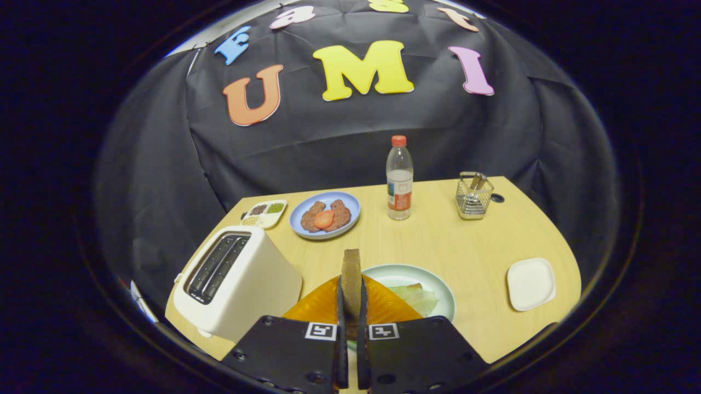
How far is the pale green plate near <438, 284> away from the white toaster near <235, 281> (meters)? Estimated: 0.301 meters.
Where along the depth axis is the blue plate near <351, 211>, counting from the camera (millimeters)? Estimated at 506 millimeters.
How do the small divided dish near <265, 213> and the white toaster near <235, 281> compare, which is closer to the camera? I'd say the white toaster.
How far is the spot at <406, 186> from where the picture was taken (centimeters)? Estimated at 39.6 centimeters.
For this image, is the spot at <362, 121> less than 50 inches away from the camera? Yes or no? yes
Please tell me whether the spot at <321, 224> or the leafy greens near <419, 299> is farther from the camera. the spot at <321, 224>
